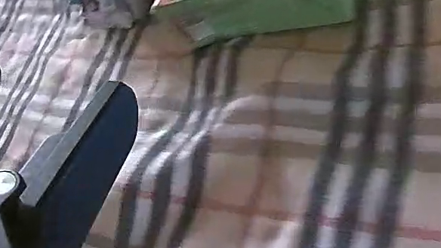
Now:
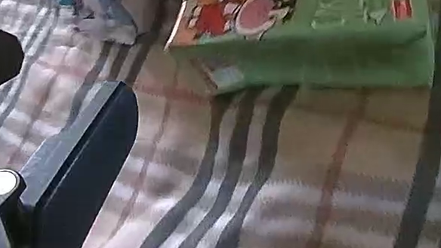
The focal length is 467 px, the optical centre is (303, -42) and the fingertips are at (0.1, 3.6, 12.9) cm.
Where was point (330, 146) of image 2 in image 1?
[275, 68]
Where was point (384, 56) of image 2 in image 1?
out of view
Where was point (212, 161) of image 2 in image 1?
[193, 99]
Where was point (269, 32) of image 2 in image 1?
out of view
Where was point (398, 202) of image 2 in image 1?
[327, 101]
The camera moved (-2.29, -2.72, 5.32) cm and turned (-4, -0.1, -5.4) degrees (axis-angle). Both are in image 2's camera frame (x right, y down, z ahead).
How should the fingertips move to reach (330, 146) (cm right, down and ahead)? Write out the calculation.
Match in image 1: (275, 68)
Lens distortion: too large to triangulate
Depth by eye ≈ 13.7 cm
Right of the camera ≈ 0.8 cm
Down from the camera ≈ 5.9 cm
Offset = (right, down, depth) − fingertips = (0.8, 5.9, 13.7) − (0.1, 3.6, 12.9) = (0.7, 2.3, 0.8) cm
Between the fingers? no
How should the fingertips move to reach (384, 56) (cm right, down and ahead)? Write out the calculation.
Match in image 1: out of view, so can't triangulate
Depth by eye ≈ 13.8 cm
Right of the camera = (x − centre x) × depth ÷ focal length = (384 − 303) × 13.8 ÷ 467 = 2.4 cm
Down from the camera = (y − centre y) × depth ÷ focal length = (56 − (-42)) × 13.8 ÷ 467 = 2.9 cm
Offset = (right, down, depth) − fingertips = (2.4, 2.9, 13.8) − (0.1, 3.6, 12.9) = (2.3, -0.7, 0.9) cm
Between the fingers? maybe
